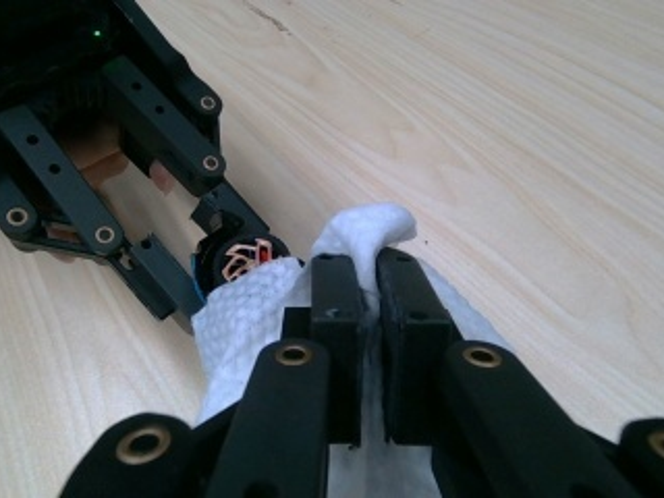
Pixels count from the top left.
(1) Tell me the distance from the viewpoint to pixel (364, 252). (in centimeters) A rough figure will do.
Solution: Along the camera's viewing axis, pixel (364, 252) is 9 cm out.
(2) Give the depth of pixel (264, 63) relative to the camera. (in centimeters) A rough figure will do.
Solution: In camera coordinates, pixel (264, 63) has a depth of 29 cm.
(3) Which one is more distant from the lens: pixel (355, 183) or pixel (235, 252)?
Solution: Between pixel (355, 183) and pixel (235, 252), the one lying at greater depth is pixel (355, 183).
